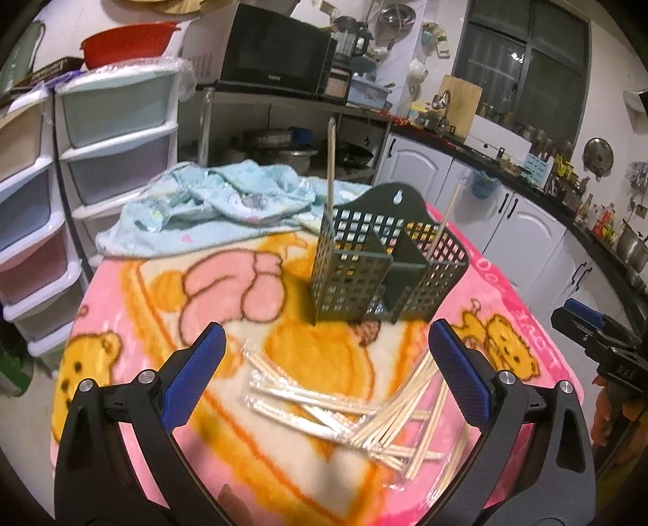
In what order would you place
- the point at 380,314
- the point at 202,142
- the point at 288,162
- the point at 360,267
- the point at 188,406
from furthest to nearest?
the point at 288,162 → the point at 202,142 → the point at 380,314 → the point at 360,267 → the point at 188,406

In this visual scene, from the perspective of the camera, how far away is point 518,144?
4.199 ft

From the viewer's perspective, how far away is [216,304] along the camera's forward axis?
0.278m

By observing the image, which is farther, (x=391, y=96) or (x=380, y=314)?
(x=391, y=96)

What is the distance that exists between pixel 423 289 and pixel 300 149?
32.09 inches

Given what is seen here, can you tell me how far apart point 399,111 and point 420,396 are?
1862 millimetres

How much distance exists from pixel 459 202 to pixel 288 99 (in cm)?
110.8

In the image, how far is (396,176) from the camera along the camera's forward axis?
4.826ft

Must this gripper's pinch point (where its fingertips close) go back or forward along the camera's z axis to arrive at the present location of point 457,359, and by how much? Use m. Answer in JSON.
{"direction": "back", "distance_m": 0.048}

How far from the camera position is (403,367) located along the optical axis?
0.864 feet

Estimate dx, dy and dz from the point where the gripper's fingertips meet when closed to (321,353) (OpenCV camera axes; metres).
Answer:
(-0.001, 0.070, 0.129)

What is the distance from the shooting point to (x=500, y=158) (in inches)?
54.75

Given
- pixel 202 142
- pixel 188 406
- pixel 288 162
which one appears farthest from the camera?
pixel 288 162

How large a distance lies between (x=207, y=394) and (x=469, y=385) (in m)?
0.217

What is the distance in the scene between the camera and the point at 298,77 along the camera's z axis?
2.186 ft

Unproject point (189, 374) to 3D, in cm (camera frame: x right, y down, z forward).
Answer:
(-5.0, 4.4, 7.7)

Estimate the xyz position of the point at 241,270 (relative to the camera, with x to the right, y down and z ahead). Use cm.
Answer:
(-11.4, 1.7, 33.4)

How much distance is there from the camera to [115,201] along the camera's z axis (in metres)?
0.461

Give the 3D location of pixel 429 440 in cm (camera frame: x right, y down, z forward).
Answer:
(10.4, 17.8, 17.9)

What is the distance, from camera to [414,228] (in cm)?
31.4

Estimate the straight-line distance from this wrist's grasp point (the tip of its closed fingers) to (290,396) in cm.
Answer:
12.5

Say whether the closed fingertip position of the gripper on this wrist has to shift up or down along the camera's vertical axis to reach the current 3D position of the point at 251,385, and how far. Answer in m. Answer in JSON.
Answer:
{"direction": "down", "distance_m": 0.088}

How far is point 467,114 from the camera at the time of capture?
4.662ft

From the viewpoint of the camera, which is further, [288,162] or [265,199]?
[288,162]

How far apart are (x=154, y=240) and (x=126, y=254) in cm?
5.1

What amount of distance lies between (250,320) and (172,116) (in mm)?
600

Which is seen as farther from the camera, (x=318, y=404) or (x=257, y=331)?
(x=257, y=331)
